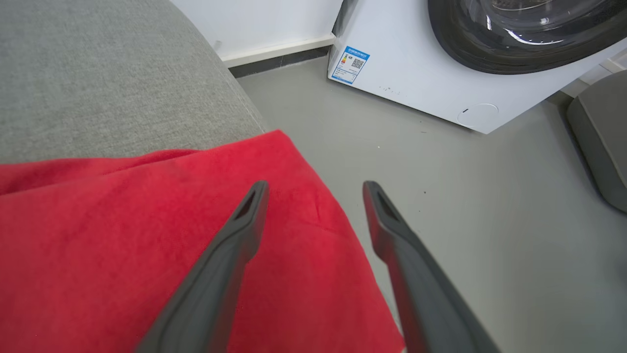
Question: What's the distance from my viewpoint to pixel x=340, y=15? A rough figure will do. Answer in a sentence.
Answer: The distance from the camera to pixel x=340, y=15 is 702 millimeters.

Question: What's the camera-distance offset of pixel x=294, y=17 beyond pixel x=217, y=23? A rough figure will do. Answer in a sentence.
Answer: Compared with pixel x=217, y=23, pixel x=294, y=17 is farther from the lens by 105 millimeters.

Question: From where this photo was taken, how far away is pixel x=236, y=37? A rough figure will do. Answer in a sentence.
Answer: From where the picture was taken, pixel x=236, y=37 is about 564 millimeters away.

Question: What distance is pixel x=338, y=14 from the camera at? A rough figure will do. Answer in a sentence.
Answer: Pixel x=338, y=14 is at a depth of 707 millimeters.

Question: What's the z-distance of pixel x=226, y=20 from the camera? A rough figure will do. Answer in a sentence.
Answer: The camera sees pixel x=226, y=20 at a depth of 512 millimeters.

